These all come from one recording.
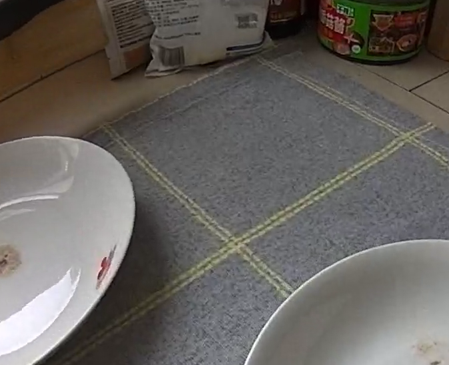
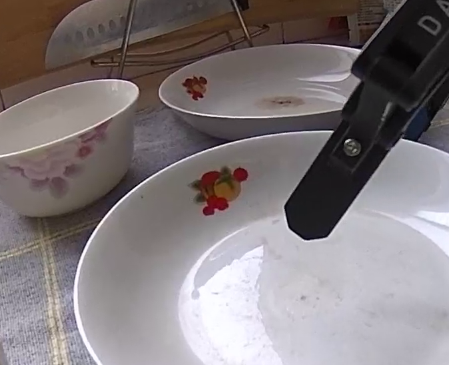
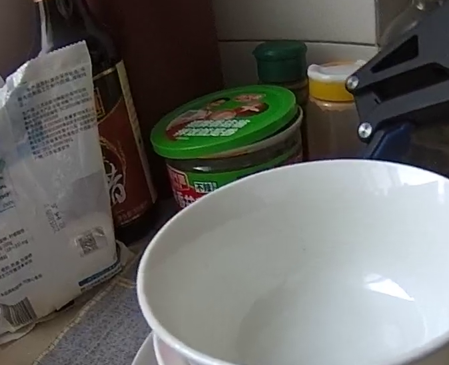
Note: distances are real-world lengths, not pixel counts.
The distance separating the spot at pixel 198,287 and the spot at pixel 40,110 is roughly 182 millimetres.
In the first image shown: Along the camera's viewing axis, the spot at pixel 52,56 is 346 millimetres out.
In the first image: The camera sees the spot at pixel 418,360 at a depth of 200 millimetres.
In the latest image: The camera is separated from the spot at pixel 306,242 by 180 millimetres.
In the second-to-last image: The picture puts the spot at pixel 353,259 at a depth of 204 millimetres.
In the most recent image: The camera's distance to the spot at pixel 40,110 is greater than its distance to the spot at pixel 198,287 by 126 millimetres.
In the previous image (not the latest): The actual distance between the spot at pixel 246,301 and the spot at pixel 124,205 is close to 70 millimetres.
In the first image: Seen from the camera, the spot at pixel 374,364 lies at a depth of 201 millimetres.
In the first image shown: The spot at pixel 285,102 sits 369 millimetres from the camera.
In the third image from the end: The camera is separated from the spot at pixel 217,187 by 306 millimetres.
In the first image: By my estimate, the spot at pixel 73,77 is 444 millimetres from the camera.
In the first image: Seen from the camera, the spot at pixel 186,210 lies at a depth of 294 millimetres.
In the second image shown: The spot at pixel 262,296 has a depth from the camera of 192 millimetres.
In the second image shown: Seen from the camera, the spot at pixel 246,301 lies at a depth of 191 millimetres.
